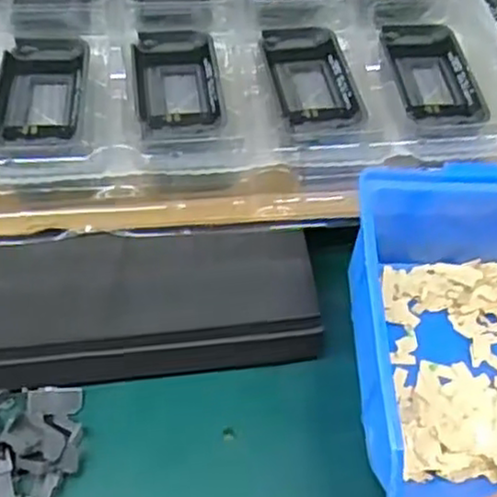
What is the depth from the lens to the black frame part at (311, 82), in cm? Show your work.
Edges: (262, 32), (357, 121)
Real span across the line of sight ≈ 6.0 cm
Apparent span = √((357 − 262)² + (121 − 32)²) = 130 px
Focal length ≈ 710 px
Distance from the camera = focal length × real span / apparent span = 710 × 6.0 / 130 = 32.8 cm
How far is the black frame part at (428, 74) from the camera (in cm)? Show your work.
Edges: (382, 27), (485, 119)
Real span across the line of sight ≈ 6.4 cm
Apparent span = √((485 − 382)² + (119 − 27)²) = 138 px
Distance from the camera = focal length × real span / apparent span = 710 × 6.4 / 138 = 32.9 cm
